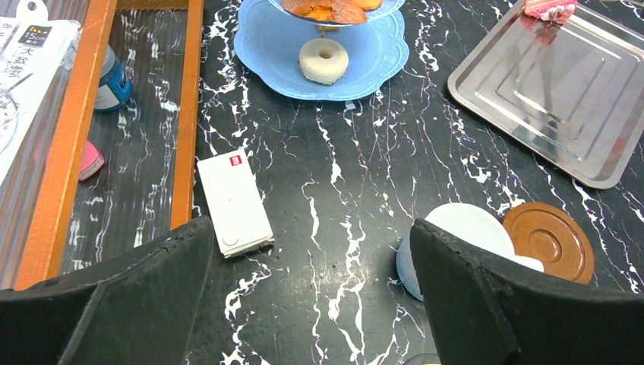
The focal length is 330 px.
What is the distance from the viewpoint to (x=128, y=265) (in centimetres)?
8.7

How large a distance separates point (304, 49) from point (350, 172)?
0.184 metres

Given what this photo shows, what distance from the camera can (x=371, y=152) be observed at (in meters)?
0.431

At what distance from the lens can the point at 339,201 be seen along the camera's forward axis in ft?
1.307

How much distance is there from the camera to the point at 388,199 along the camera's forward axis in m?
0.404

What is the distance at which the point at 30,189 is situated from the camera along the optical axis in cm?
22.1

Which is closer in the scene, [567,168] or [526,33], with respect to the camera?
[567,168]

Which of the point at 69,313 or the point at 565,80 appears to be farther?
the point at 565,80

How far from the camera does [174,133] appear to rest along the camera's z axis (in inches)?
16.61

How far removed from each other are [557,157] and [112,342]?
53.2cm

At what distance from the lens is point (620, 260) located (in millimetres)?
389

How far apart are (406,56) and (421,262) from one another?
16.31 inches

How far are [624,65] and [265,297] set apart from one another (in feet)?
2.175

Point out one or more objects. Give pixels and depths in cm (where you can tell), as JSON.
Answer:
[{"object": "small white box", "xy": [234, 201], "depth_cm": 35.2}, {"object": "mug", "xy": [463, 232]}, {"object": "white donut", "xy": [323, 59], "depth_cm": 44.6}]

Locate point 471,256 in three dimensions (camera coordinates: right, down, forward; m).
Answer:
(0.046, 0.021, 0.097)

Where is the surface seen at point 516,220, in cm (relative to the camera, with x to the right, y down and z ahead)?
(24.3, 4.2, 39.3)

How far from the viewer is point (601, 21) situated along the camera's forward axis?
564mm
